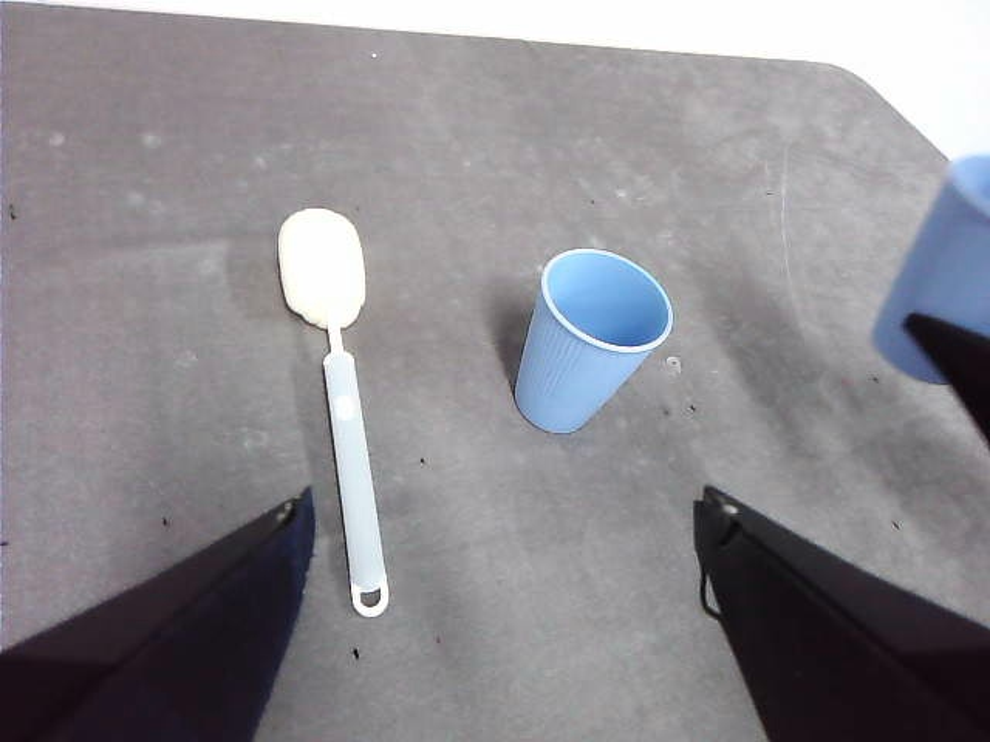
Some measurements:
Looking through the wrist camera, on which side of the gripper would you not find the grey handle: left or right?
right
Looking through the camera, which side of the grey handle does the cup not sit on, right or left?
left
In top-left-origin pixel coordinates, would checking whether the y of the cup is below the y of the grey handle numerically return true?
yes
Calling sorted(objects, key=lambda o: o.y) on pixel coordinates with y pointing down, which is first, the grey handle or the cup?
the cup
